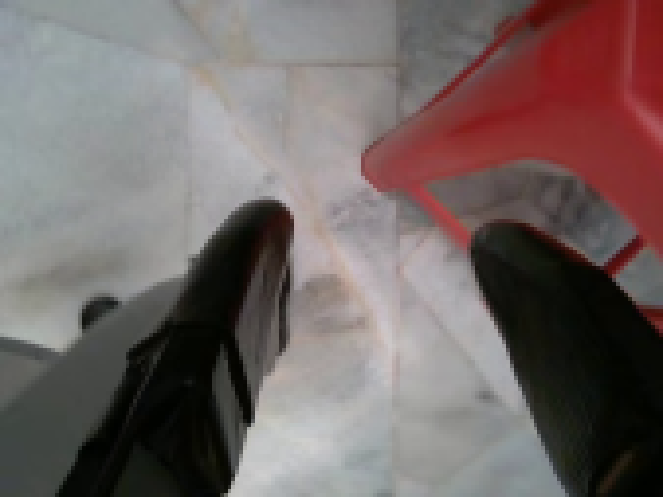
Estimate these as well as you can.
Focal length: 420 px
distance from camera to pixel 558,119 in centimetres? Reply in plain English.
That's 21 cm.
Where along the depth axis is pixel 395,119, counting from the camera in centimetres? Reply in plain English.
Around 63 cm.
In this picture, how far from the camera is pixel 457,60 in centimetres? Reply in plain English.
Around 62 cm.
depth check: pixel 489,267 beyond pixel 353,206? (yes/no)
no
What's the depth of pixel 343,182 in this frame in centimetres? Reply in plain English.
63 cm from the camera.
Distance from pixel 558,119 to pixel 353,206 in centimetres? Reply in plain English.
About 43 cm apart.
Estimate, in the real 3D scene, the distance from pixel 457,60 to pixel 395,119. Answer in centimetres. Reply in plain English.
I get 13 cm.
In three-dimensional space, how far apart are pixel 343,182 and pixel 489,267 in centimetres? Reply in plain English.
approx 55 cm
